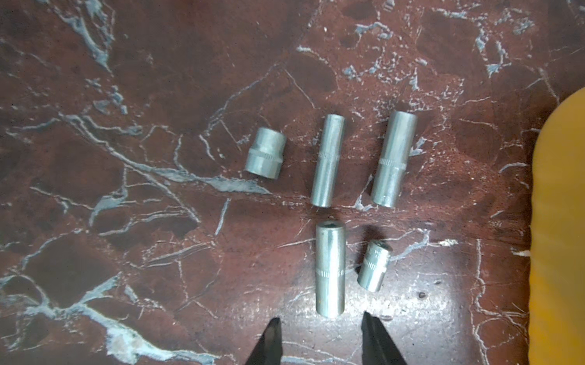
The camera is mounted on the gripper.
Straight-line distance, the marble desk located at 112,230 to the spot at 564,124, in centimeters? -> 24.4
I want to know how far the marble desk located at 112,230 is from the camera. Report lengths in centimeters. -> 16.5
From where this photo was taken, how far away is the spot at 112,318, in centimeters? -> 17.1
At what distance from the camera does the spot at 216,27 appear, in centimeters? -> 14.7
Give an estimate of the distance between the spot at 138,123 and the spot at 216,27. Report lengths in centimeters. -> 6.6
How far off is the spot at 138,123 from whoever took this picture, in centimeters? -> 15.6
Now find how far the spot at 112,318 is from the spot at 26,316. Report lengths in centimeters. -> 4.9
